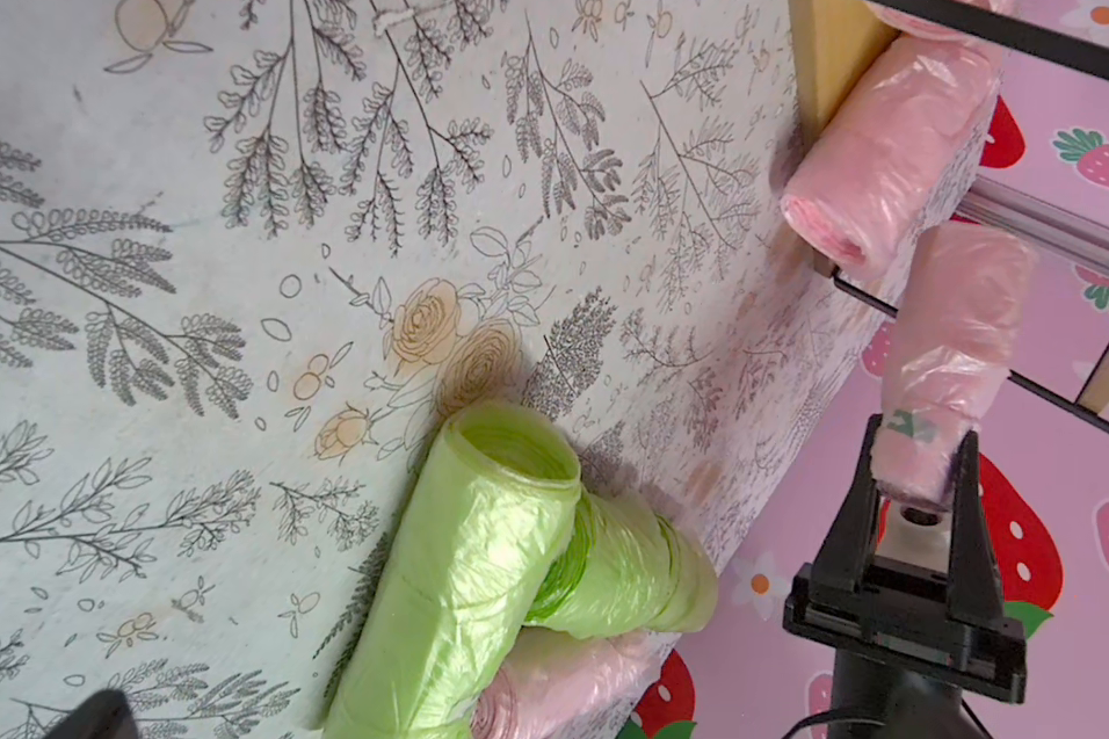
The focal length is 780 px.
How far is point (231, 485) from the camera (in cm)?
20.2
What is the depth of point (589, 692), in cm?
38.8
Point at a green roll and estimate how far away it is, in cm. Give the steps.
Position in the image: (480, 538)
Edge pixels: (377, 589), (512, 643)
Apparent span = √((512 - 377)² + (643 - 589)²) = 145 px
True span ≈ 4.8 cm
Distance from the camera = focal length · true span / apparent span = 780 · 4.8 / 145 = 25.8 cm
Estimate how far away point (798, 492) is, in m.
0.789
